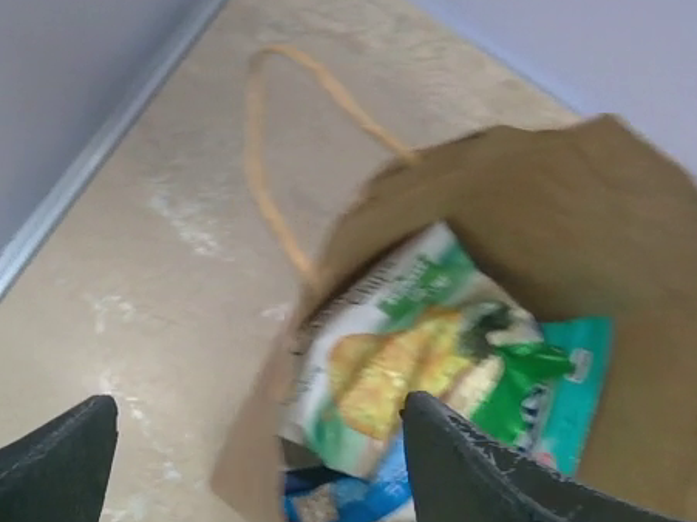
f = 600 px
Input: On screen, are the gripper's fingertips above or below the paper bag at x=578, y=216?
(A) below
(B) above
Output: A
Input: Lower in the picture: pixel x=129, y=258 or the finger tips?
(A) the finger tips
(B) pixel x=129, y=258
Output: A
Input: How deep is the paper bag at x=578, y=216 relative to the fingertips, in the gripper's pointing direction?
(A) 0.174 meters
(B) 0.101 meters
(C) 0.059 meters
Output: A
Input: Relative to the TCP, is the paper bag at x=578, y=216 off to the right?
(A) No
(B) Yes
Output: B
